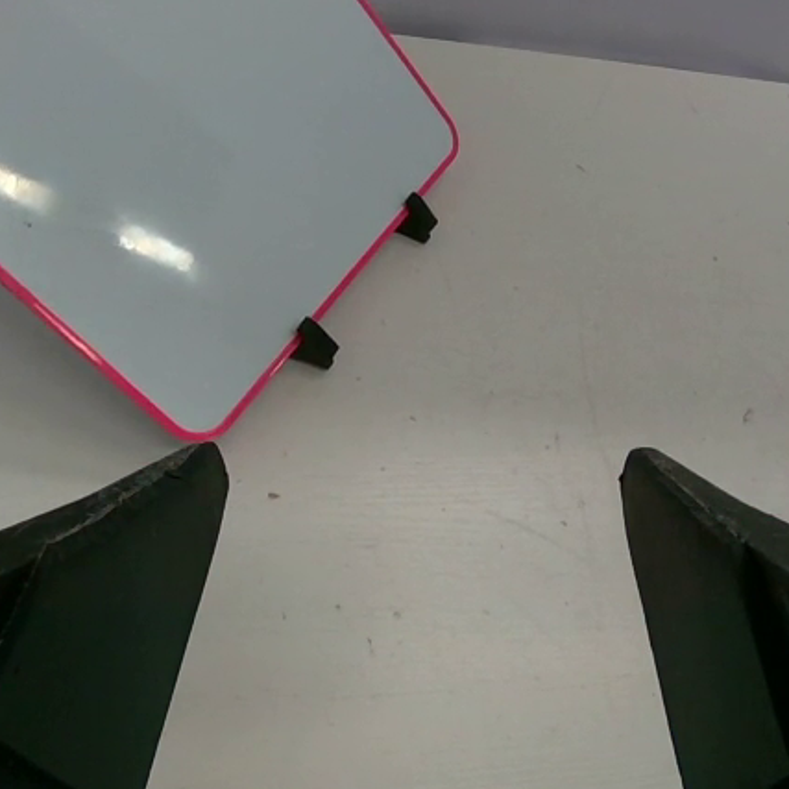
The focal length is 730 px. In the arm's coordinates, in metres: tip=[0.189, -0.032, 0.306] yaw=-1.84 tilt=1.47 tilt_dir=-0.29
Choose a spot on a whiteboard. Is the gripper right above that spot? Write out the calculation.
Whiteboard: pixel (170, 128)
Spot straight below the gripper: (331, 705)
Error right in the image ≈ -0.136 m
Error up in the image ≈ 0.307 m
Image right, in the arm's axes = (cos(yaw), sin(yaw)) = (cos(-1.84), sin(-1.84)) = (-0.266, -0.964)
Image up, in the arm's axes = (-sin(yaw), cos(yaw)) = (0.964, -0.266)
Move = error right · image right + error up · image up = -0.136 · (-0.266, -0.964) + 0.307 · (0.964, -0.266) = (0.332, 0.049) m
Target = tip + move = (0.189, -0.032) + (0.332, 0.049) = (0.521, 0.017) m
Distance to move = √(0.332² + 0.049²) = 0.336 m
Lined up (within 0.02 m)? 0.336 ≥ 0.02, so no
